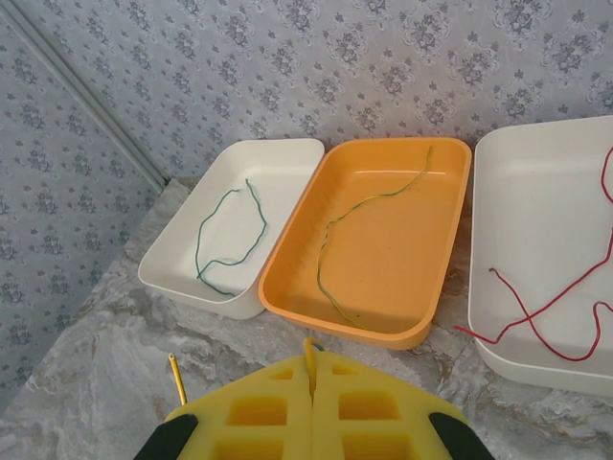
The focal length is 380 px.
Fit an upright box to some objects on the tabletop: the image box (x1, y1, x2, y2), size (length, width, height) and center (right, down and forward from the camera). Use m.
1. orange plastic tray: [259, 138, 471, 349]; [0.350, 0.247, 0.073]; [0.099, 0.007, 0.569] m

